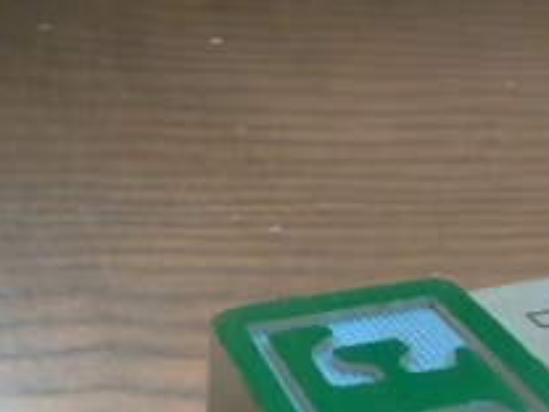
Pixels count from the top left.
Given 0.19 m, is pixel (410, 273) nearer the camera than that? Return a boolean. false
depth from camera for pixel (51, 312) It's about 0.227 m away.
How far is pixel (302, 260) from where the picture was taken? Its depth is about 0.260 m.
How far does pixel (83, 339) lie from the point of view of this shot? 0.231 m, roughly.
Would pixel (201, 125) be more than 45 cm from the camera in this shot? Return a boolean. false
